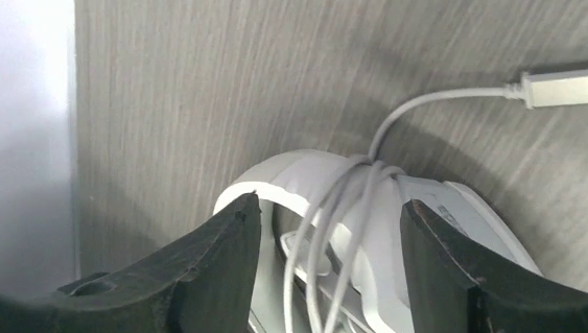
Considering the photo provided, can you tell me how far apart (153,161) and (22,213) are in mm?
185

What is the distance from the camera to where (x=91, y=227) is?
1.591 ft

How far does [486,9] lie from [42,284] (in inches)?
21.74

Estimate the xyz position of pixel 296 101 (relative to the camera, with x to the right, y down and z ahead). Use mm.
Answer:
(2, -39, 272)

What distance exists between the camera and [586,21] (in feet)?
0.566

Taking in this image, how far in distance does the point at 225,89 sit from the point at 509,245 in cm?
19.5

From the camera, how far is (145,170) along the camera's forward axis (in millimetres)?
388

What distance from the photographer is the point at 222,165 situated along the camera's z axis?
0.332 metres

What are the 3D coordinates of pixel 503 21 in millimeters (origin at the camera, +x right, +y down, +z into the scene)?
(93, -65, 190)

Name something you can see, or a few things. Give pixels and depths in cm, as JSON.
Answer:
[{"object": "USB plug", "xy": [584, 87], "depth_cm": 17.5}]

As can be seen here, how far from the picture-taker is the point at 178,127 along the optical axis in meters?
0.343

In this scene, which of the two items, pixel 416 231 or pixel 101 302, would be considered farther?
pixel 416 231

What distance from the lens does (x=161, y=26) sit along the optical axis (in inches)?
12.20

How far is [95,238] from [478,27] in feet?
1.426

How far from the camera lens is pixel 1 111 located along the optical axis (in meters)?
0.389

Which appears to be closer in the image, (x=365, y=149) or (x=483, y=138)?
(x=483, y=138)

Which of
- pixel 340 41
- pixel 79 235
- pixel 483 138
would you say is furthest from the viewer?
pixel 79 235

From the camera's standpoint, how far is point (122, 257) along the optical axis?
0.473 meters
